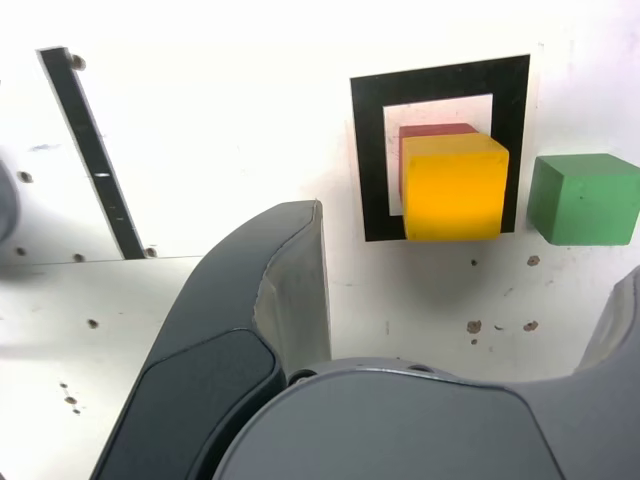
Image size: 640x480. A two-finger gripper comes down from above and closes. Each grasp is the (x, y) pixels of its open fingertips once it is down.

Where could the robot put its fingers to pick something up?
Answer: [[379, 179], [510, 176]]

